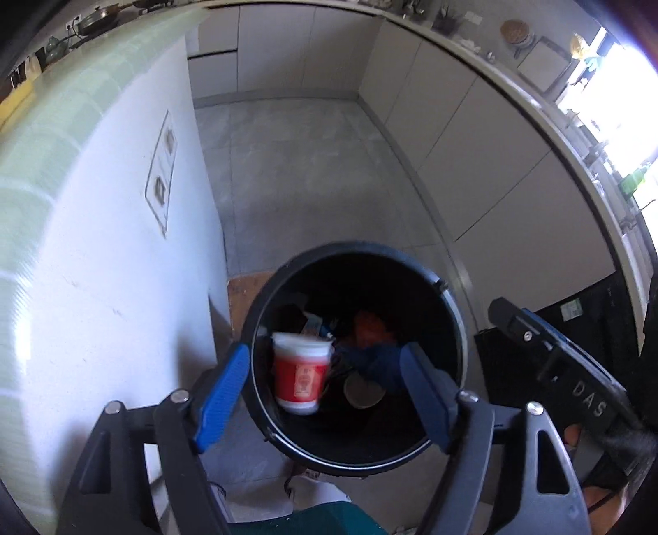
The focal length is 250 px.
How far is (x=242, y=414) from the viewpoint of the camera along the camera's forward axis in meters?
0.743

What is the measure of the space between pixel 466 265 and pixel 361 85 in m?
1.466

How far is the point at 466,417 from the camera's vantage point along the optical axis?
0.061 meters

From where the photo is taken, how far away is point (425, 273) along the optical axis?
26.7cm

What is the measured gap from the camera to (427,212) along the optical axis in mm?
1224

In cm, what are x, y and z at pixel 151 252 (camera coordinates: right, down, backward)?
(-17.8, -3.0, -21.8)

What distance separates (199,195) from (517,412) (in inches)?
25.04

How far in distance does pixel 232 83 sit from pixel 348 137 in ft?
2.869

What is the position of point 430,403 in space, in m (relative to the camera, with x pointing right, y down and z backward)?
(0.040, 0.045, -0.078)

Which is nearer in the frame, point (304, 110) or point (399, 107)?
point (399, 107)

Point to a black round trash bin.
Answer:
(452, 304)

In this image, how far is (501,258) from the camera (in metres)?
0.815

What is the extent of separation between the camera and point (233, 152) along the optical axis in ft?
3.789

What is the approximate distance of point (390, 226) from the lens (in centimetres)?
114.0

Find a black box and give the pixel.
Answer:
(575, 312)

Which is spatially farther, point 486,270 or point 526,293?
point 486,270

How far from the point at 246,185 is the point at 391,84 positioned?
1.056 m

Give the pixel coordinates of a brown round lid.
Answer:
(364, 390)

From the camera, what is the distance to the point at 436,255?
1.130 m

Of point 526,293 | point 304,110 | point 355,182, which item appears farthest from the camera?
point 304,110
